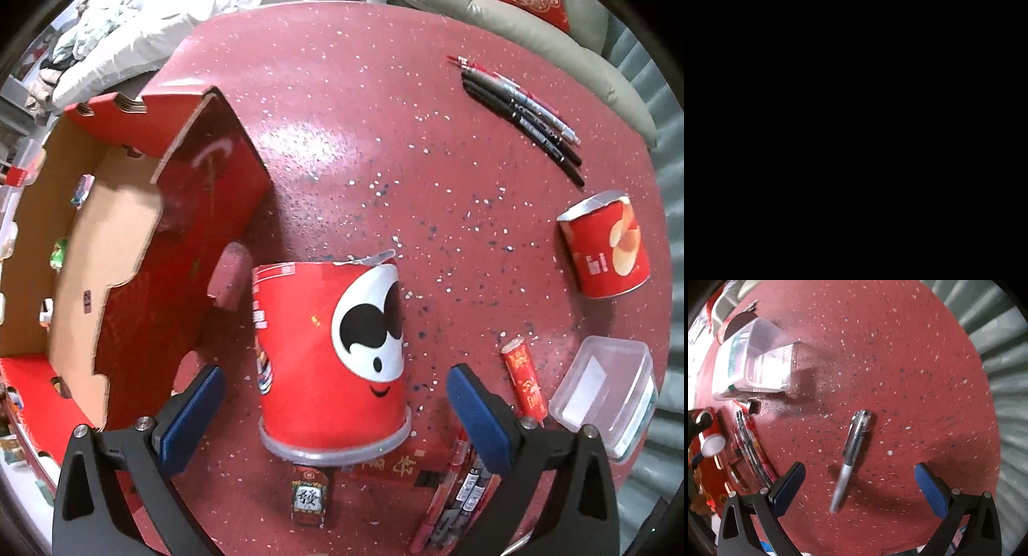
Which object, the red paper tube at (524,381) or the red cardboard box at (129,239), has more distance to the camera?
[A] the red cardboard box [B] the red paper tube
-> [A] the red cardboard box
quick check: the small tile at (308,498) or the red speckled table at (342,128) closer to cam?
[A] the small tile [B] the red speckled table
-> [A] the small tile
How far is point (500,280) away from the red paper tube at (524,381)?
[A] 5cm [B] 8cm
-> [B] 8cm
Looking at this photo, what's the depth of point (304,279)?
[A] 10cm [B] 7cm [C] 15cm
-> [A] 10cm
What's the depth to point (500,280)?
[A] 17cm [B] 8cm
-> [A] 17cm
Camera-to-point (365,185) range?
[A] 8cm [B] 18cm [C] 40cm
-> [B] 18cm
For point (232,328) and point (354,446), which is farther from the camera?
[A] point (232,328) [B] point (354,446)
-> [A] point (232,328)
